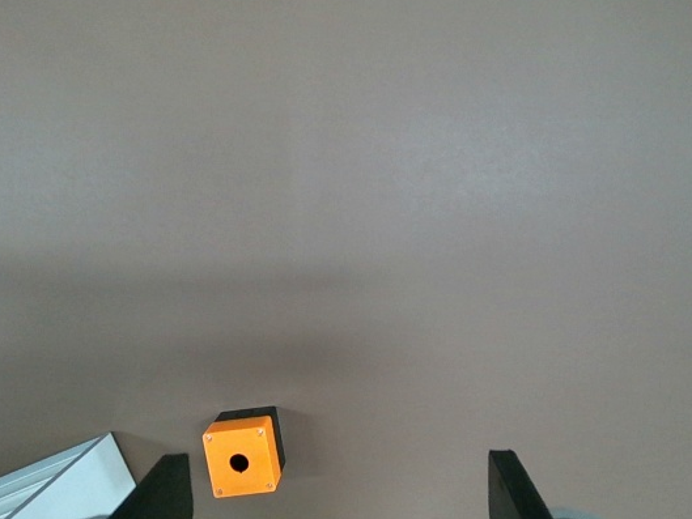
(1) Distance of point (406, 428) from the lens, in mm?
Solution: roughly 609mm
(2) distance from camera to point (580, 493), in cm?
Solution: roughly 60.0cm
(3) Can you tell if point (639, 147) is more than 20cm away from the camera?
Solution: yes
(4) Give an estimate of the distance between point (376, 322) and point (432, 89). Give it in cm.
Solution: roughly 27.4cm
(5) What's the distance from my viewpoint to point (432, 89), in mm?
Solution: roughly 567mm
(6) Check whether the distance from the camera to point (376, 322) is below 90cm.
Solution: yes
